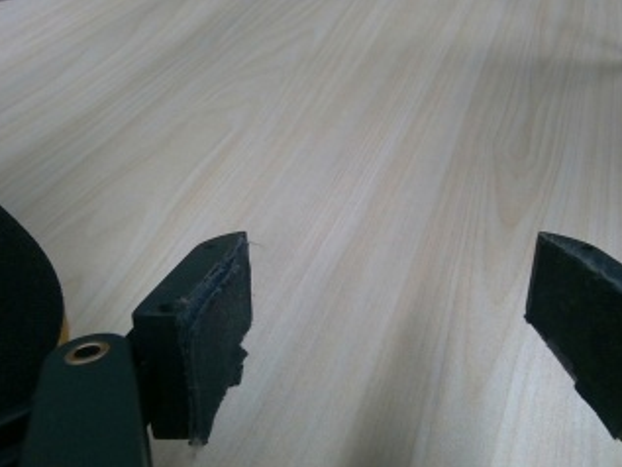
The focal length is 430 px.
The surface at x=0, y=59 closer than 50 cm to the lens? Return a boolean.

true

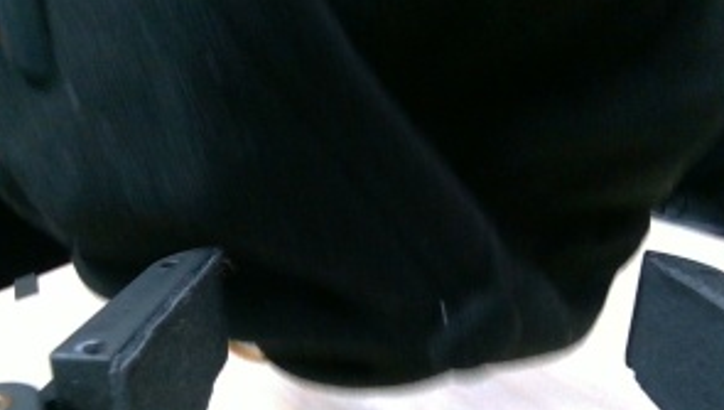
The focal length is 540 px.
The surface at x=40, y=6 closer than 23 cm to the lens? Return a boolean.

true

